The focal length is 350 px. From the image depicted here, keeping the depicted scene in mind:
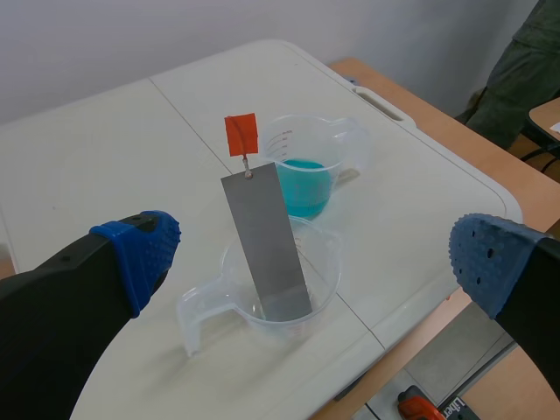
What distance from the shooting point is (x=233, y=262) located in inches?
13.76

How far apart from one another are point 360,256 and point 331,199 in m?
0.082

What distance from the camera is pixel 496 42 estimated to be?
1.308 metres

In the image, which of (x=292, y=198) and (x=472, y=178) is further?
(x=472, y=178)

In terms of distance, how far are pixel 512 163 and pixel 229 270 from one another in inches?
26.43

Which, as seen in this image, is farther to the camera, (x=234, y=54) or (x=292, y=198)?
(x=234, y=54)

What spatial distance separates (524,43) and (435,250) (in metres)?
0.932

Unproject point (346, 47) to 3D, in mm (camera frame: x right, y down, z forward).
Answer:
(169, -453, 913)

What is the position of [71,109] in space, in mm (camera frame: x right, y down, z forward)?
(-310, -158, 500)

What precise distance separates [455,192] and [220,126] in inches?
12.66

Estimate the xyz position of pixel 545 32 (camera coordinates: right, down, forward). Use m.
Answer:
(0.692, -0.487, 0.898)

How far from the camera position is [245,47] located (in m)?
0.624

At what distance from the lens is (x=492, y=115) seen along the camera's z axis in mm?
1099

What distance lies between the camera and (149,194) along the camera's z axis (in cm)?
40.6

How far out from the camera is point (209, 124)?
48.8cm

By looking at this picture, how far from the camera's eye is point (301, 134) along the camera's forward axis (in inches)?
15.67

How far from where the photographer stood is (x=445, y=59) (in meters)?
1.202

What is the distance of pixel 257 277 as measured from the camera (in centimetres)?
28.8

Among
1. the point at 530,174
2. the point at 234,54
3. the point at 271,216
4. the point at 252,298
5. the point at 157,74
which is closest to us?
the point at 271,216

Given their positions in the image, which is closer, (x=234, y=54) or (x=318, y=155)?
(x=318, y=155)

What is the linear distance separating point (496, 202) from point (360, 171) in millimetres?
166

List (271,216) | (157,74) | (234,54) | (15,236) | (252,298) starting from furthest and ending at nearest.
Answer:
(234,54) → (157,74) → (15,236) → (252,298) → (271,216)

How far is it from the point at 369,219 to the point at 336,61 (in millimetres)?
692
